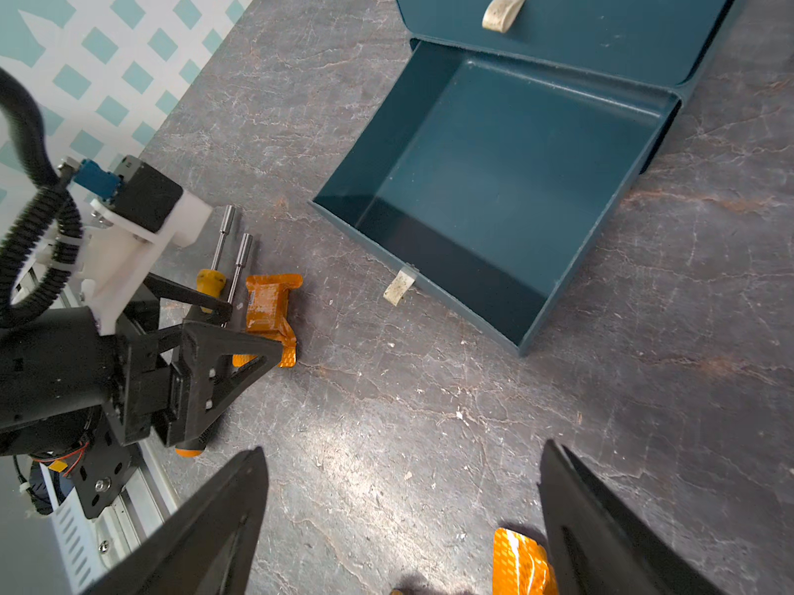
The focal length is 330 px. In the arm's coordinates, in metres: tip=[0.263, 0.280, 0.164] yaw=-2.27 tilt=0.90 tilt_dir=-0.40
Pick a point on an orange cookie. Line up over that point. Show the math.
Orange cookie: at (520, 564)
Going straight down, the gripper lands at: (475, 451)
Offset right in the image ≈ 0.023 m
Offset up in the image ≈ -0.055 m
Image right, in the arm's axes = (cos(yaw), sin(yaw)) = (cos(-2.27), sin(-2.27)) = (-0.644, -0.765)
Image up, in the arm's axes = (-sin(yaw), cos(yaw)) = (0.765, -0.644)
Move = offset right * image right + offset up * image up = 0.023 * (-0.644, -0.765) + (-0.055) * (0.765, -0.644) = (-0.057, 0.018) m
Goal = tip + move = (0.263, 0.280) + (-0.057, 0.018) = (0.206, 0.298) m
Length of the move = sqrt((-0.057)^2 + 0.018^2) = 0.060 m
Lined up to begin with (within 0.02 m)? 0.060 >= 0.02, so no
